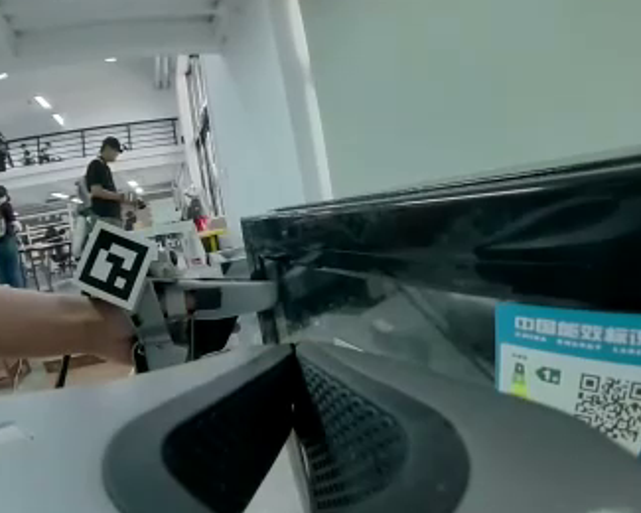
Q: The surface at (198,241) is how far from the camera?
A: ~103.2 in
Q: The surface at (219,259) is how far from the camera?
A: ~64.5 in
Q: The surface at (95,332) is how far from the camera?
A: ~9.1 in
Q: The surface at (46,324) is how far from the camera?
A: ~8.3 in
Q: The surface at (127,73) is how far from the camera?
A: ~132.6 in
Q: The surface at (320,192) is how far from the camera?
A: ~66.6 in
